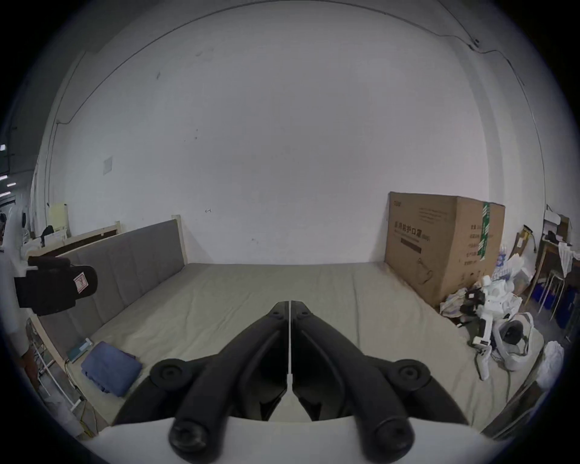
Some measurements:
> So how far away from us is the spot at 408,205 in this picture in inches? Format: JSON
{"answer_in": 32.1}
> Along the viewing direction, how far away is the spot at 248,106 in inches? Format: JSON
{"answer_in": 36.7}
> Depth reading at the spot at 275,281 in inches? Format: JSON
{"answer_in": 36.3}
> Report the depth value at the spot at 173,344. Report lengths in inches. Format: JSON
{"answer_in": 16.5}
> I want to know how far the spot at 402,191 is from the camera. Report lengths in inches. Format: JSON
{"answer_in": 39.7}
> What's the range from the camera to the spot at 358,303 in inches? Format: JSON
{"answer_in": 26.6}
